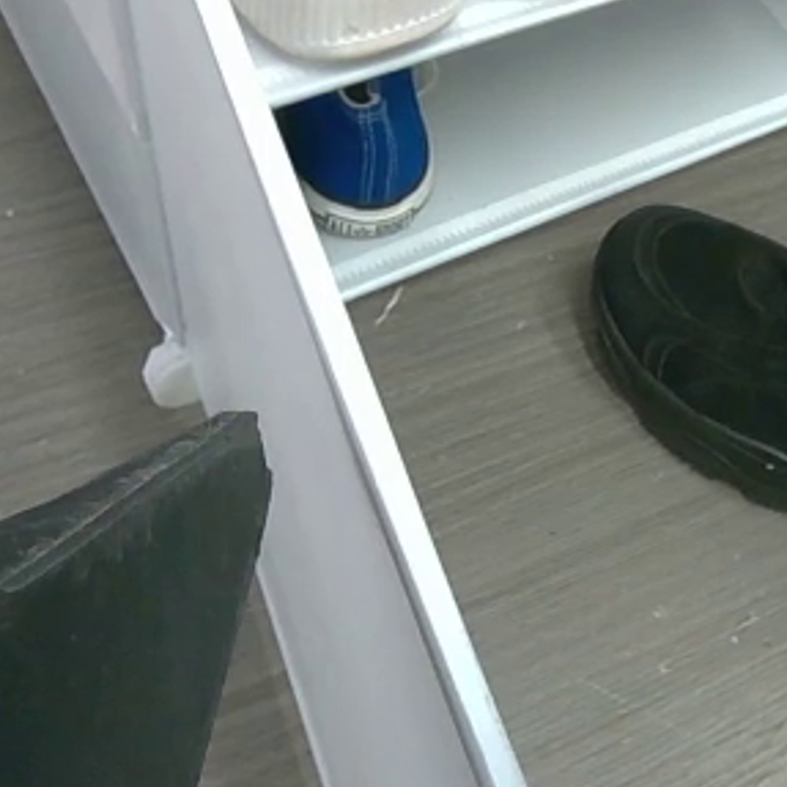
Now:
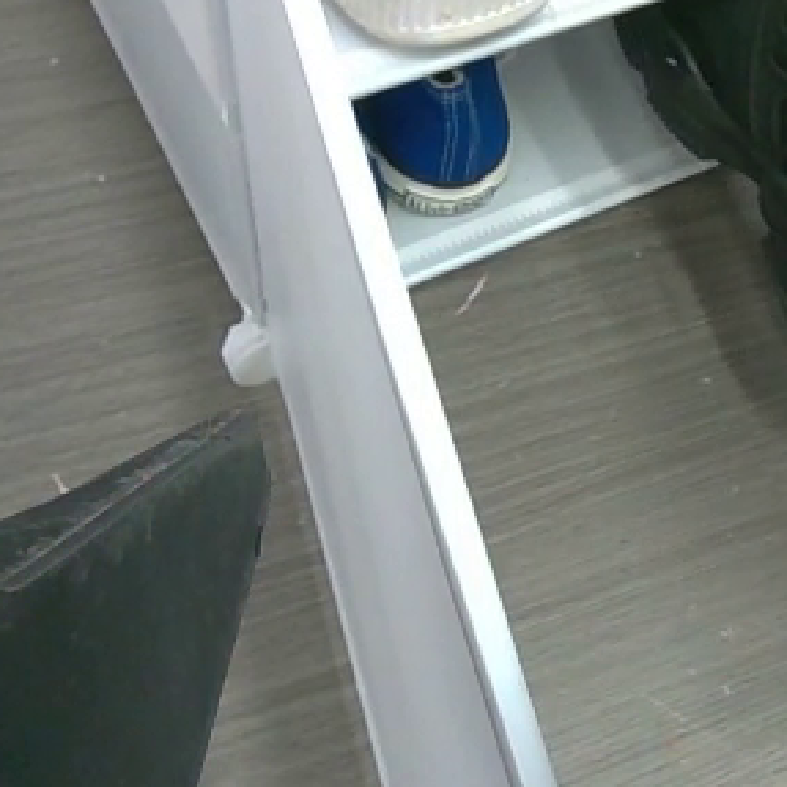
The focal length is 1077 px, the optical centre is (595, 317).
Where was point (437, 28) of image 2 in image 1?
[344, 41]
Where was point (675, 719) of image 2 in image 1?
[615, 702]
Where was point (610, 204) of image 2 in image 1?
[522, 216]
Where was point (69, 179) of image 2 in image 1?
out of view
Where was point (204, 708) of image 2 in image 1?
on the gripper
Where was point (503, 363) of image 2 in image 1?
[426, 372]
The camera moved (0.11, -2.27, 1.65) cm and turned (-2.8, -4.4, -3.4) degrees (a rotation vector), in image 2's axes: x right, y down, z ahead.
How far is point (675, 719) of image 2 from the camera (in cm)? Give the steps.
Same point in image 1: (615, 702)
Lens distortion: small
Corrected for the turn = (615, 702) rotated by (2.8, 4.4, 3.4) degrees = (676, 648)
Disparity in y = 648 - 719 = -71 px
Pixels from centre = 648 - 317 = 331 px
Depth = (focal length * move down - pixels from centre * move ahead) / disparity = (1077 * (-2.27) - 331 * 1.65) / (-71) = (-2444.79 - 546.15) / (-71) = -2990.94 / (-71) = 42.1 cm
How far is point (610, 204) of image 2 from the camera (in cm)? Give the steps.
Same point in image 1: (522, 216)
Lens distortion: small
Corrected for the turn = (522, 216) rotated by (2.8, 4.4, 3.4) degrees = (612, 161)
Disparity in y = 161 - 204 = -43 px
Pixels from centre = 161 - 317 = -156 px
Depth = (focal length * move down - pixels from centre * move ahead) / disparity = (1077 * (-2.27) - (-156) * 1.65) / (-43) = (-2444.79 - (-257.4)) / (-43) = -2187.39 / (-43) = 50.9 cm
